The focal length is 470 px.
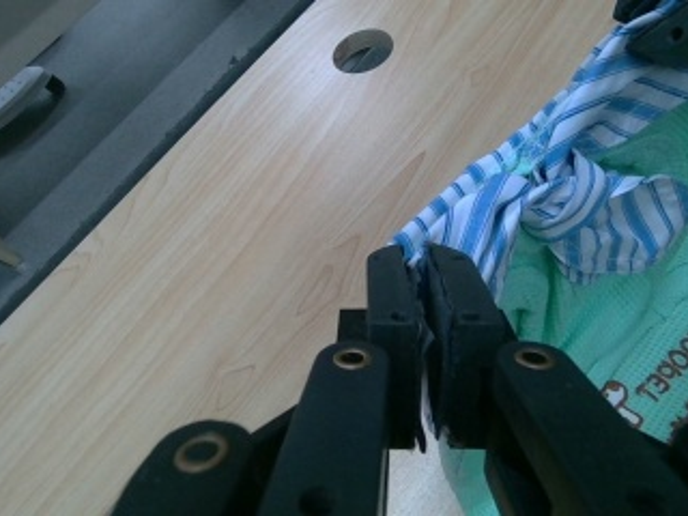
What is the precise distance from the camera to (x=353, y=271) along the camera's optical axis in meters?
0.279

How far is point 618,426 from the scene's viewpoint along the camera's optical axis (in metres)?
0.053

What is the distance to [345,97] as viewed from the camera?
1.141ft

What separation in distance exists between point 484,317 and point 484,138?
248 millimetres

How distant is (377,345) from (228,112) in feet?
1.124

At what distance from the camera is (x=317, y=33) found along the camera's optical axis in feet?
1.285

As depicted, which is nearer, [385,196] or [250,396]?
[250,396]

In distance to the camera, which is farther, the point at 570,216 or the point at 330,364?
the point at 570,216

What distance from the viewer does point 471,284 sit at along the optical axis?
0.261 feet

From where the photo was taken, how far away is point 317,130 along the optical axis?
341 mm

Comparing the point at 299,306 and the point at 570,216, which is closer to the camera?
the point at 570,216

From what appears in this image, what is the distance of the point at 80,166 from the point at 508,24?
127.1cm

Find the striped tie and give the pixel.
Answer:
(566, 198)

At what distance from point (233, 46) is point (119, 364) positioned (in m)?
1.251

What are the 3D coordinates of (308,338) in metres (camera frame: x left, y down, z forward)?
(0.020, 0.046, 0.269)

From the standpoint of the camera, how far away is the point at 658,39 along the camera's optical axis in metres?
0.110

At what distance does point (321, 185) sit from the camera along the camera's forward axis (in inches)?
12.46

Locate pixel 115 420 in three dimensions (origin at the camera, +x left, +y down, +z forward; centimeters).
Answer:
(13.5, 9.6, 28.2)
